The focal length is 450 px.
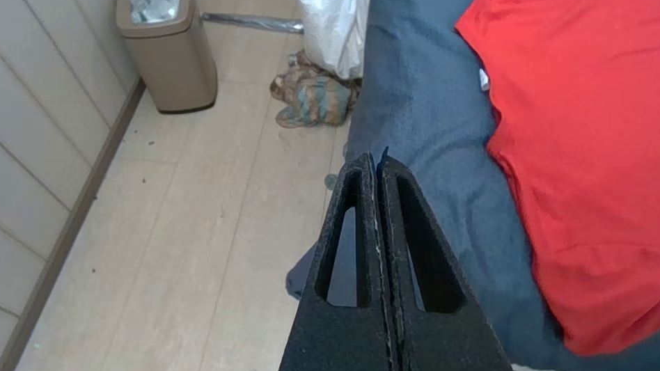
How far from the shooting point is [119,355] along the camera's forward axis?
3.529 feet

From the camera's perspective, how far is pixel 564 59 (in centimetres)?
53.9

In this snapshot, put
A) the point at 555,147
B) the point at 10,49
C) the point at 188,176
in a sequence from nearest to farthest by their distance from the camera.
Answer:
1. the point at 555,147
2. the point at 10,49
3. the point at 188,176

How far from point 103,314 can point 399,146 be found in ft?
3.19

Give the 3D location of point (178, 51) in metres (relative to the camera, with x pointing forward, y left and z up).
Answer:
(1.277, 0.425, 0.375)

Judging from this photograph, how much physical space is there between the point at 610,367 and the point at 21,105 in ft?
4.12

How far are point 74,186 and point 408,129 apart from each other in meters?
1.14

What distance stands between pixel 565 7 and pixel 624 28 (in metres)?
0.08

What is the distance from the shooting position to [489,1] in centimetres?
59.4

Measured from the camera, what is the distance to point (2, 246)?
3.462 ft

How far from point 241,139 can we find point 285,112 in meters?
0.16

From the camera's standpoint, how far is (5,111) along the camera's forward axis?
1039 mm

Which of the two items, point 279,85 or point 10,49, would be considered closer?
point 10,49

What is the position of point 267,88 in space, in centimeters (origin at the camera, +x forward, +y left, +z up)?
(150.8, 20.7, 32.0)

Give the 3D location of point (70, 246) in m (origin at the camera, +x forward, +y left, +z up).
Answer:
(1.251, 0.712, -0.166)

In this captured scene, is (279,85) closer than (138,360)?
No

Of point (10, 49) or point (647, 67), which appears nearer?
point (647, 67)

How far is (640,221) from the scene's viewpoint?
1.419 feet

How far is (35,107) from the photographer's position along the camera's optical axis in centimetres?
111.9

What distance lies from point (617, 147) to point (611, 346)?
0.20 metres

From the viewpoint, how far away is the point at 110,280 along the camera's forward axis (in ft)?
3.86

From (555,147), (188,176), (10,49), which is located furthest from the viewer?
(188,176)

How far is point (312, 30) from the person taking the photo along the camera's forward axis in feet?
3.85
